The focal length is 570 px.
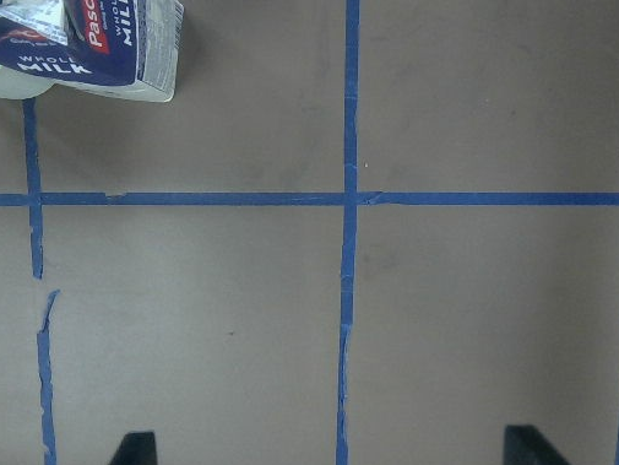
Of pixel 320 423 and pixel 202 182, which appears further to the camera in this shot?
pixel 320 423

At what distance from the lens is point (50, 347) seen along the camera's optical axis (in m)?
0.442

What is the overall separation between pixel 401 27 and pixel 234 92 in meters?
0.131

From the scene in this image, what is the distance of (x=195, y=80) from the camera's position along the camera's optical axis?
418 mm

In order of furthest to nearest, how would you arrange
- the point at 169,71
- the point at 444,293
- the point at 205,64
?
the point at 444,293, the point at 205,64, the point at 169,71

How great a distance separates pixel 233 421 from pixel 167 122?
243 millimetres

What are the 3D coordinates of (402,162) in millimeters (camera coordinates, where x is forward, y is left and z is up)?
(436, -70, 53)

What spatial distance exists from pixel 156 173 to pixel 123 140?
34mm

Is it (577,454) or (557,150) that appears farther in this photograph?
(577,454)

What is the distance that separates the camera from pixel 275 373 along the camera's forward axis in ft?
1.495

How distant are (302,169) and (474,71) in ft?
0.481

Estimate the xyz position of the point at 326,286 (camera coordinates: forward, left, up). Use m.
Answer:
(0.447, -0.013, -0.042)

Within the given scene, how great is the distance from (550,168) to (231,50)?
25.7cm

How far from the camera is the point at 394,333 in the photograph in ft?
1.495

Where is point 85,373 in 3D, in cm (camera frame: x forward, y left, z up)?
(44.7, 17.9, -11.3)

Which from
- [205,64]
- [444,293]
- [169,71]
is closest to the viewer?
[169,71]

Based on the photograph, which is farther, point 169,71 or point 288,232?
point 288,232

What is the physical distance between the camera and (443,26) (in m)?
0.422

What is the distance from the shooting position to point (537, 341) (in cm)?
46.3

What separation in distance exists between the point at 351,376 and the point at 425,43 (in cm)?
26.2

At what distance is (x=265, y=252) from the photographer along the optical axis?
440 mm

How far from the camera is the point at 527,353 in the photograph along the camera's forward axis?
0.465 meters

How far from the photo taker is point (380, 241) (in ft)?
1.456
